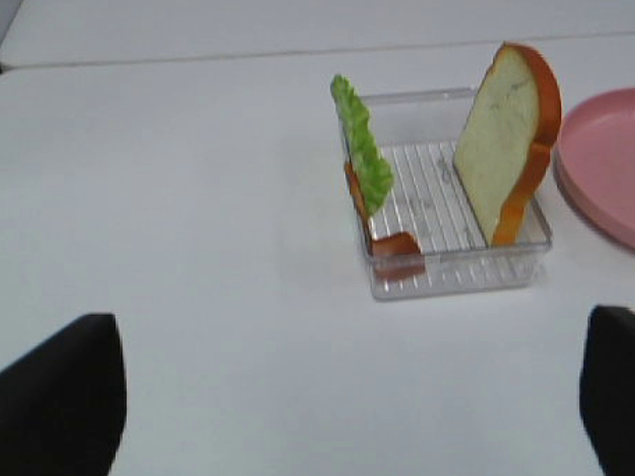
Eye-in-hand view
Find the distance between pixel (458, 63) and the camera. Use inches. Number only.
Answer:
28.1
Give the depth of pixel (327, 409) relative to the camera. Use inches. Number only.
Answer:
17.6
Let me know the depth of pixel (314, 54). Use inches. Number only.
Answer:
28.8
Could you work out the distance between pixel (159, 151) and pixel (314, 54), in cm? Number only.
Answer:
21.2
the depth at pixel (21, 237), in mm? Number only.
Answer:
554
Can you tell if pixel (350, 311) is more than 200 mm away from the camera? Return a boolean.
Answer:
true
